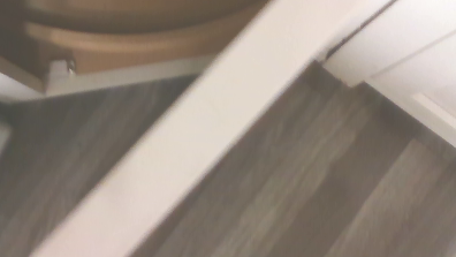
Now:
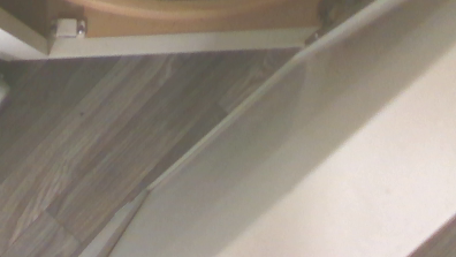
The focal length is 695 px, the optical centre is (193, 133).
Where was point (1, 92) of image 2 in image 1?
[6, 132]
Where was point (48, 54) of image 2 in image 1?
[45, 93]
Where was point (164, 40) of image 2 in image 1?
[146, 69]
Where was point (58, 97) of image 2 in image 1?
[57, 131]
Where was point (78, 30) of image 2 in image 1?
[69, 69]
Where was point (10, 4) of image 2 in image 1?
[6, 52]
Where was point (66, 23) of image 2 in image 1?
[57, 64]
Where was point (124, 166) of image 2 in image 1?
hidden
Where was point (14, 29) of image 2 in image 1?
[12, 73]
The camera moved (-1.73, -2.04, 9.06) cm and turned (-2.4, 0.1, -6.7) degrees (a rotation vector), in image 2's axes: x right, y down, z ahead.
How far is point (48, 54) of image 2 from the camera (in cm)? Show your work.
Match in image 1: (45, 93)
Lens distortion: small
With the camera's turn undone = (45, 93) rotated by (2.4, -0.1, 6.7) degrees = (51, 47)
Disparity in y = 47 - 54 = -7 px, too small to triangulate
Estimated depth ~ 82.2 cm
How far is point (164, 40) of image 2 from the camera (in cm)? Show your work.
Match in image 1: (146, 69)
Lens distortion: small
With the camera's turn undone = (146, 69) rotated by (2.4, -0.1, 6.7) degrees = (154, 34)
Disparity in x = 154 - 164 = -10 px
Pixels from centre = 154 - 193 = -39 px
Depth = (focal length * move right - pixels from centre * move ahead) / disparity = (695 * (-1.73) - (-39) * 9.06) / (-10) = (-1202.35 - (-353.34)) / (-10) = -849.01 / (-10) = 84.9 cm
